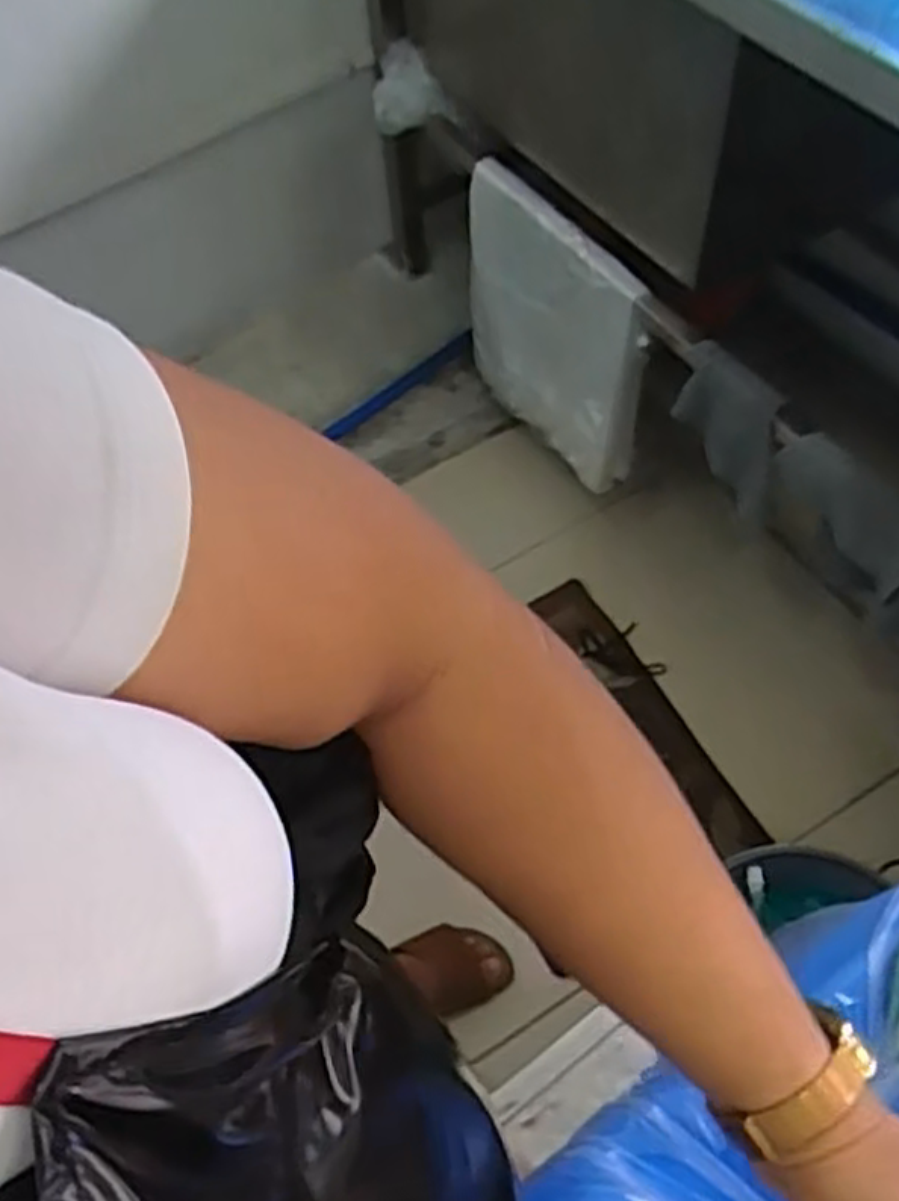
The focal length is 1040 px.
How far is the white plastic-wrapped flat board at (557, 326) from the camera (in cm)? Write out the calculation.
Edge pixels: (484, 160), (602, 493)
Physical size ≈ 48.7 cm
Size in the image = √((602 - 484)² + (493 - 160)²) = 353 px
Depth = focal length · physical size / size in the image = 1040 · 48.7 / 353 = 143.5 cm
